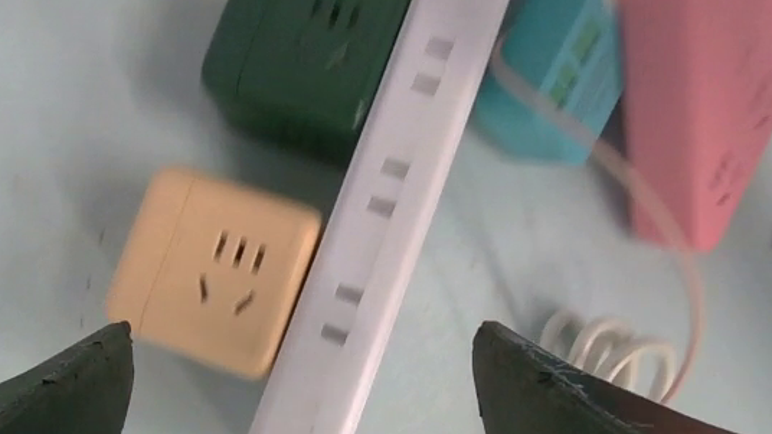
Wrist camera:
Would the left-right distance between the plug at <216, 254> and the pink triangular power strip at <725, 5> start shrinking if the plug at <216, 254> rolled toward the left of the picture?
no
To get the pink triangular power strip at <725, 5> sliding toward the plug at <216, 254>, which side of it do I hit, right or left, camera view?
right
